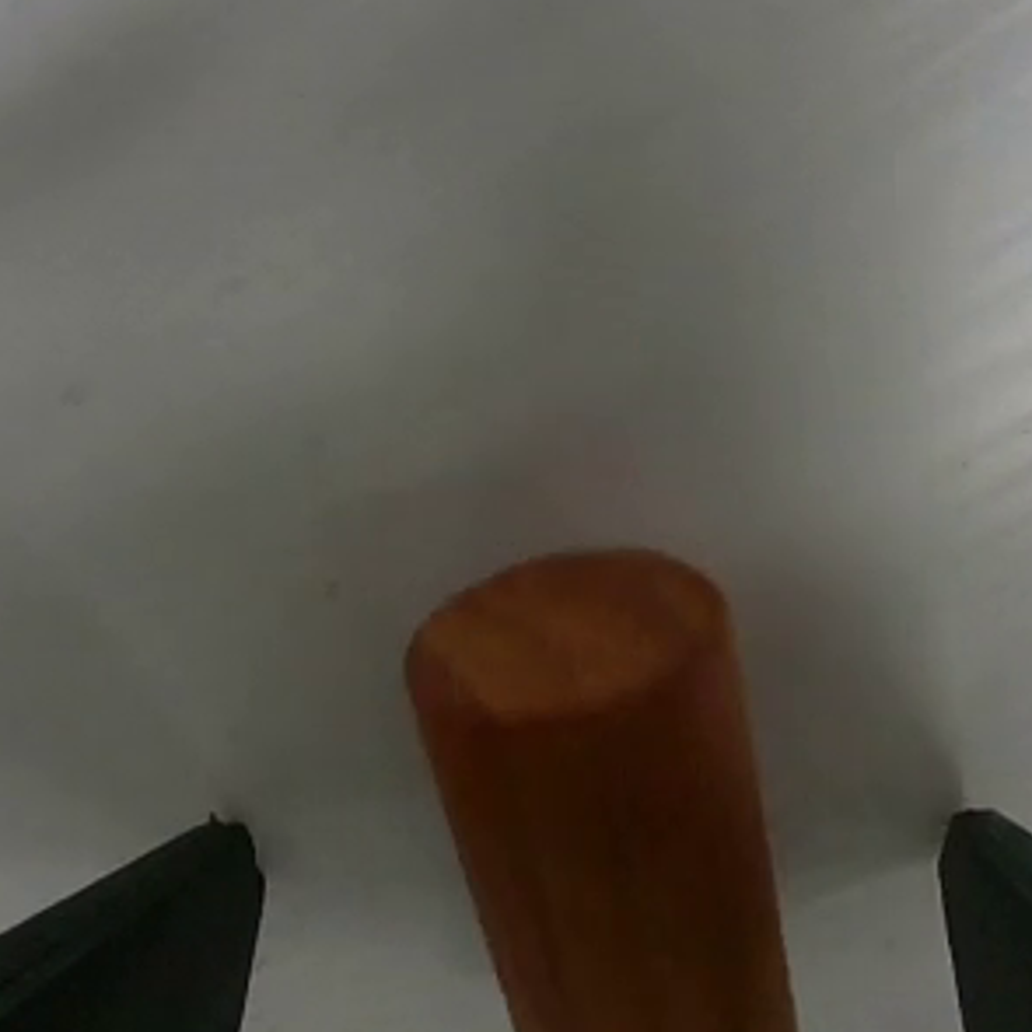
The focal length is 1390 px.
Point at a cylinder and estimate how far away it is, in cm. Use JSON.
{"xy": [575, 683], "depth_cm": 12.3}
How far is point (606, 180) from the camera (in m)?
0.115
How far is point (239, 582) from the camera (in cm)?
13.4
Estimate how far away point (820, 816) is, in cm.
15.2
